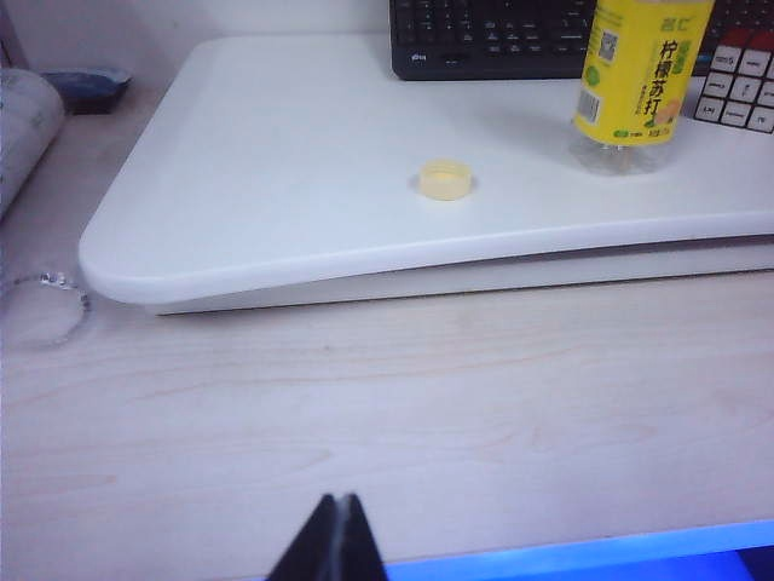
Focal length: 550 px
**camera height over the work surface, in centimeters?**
23.0 centimetres

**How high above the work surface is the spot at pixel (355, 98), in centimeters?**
5.7 centimetres

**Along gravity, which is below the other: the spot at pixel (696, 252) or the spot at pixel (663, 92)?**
The spot at pixel (696, 252)

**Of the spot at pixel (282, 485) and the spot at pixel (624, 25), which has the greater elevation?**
The spot at pixel (624, 25)

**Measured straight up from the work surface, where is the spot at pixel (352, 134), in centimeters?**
5.6 centimetres

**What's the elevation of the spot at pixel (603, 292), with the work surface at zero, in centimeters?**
0.0 centimetres

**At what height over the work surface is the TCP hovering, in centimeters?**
14.1 centimetres

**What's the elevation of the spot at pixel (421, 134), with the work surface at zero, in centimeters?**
5.6 centimetres

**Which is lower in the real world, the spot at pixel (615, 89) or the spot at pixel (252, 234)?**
The spot at pixel (252, 234)

